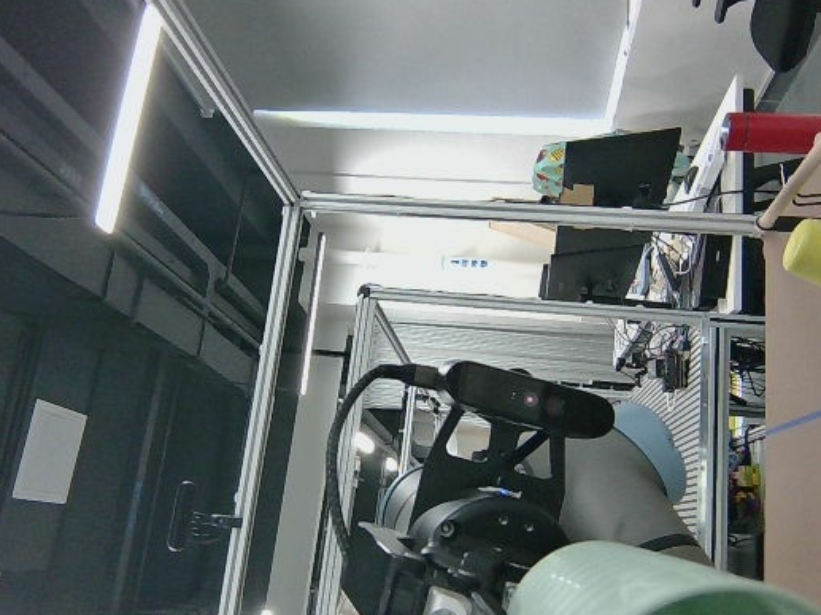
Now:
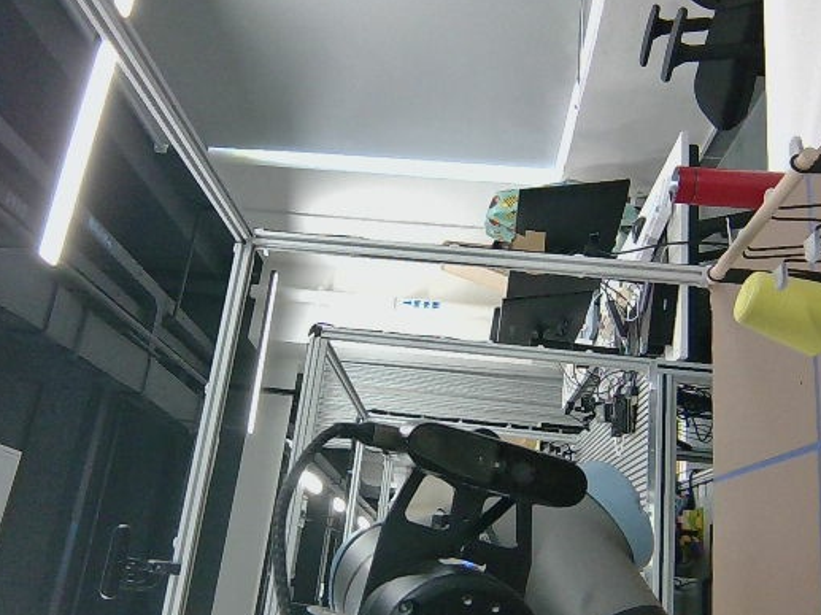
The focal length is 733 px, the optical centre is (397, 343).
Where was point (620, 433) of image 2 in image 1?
[672, 388]
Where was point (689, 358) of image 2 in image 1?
[743, 310]
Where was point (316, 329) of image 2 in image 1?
[365, 290]
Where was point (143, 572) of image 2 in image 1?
[207, 526]
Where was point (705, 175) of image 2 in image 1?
[757, 120]
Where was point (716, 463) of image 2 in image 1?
[769, 414]
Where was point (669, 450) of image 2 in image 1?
[721, 404]
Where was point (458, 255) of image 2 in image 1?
[505, 211]
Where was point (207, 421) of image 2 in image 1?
[261, 384]
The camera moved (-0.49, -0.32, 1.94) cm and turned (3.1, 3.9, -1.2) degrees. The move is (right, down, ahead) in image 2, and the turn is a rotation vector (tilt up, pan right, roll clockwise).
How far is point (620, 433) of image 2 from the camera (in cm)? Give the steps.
Same point in image 1: (672, 388)
Lens distortion: small
With the camera's turn undone = (672, 388) rotated by (-3.1, -3.9, 1.2) degrees = (616, 432)
Parallax in x = 616 − 620 = -4 px, too small to triangulate
Depth ≈ 216.5 cm
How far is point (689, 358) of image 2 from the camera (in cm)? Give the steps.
Same point in image 1: (743, 310)
Lens distortion: small
With the camera's turn undone = (743, 310) rotated by (-3.1, -3.9, 1.2) degrees = (684, 357)
Parallax in x = 684 − 689 = -5 px, too small to triangulate
Depth ≈ 192.8 cm
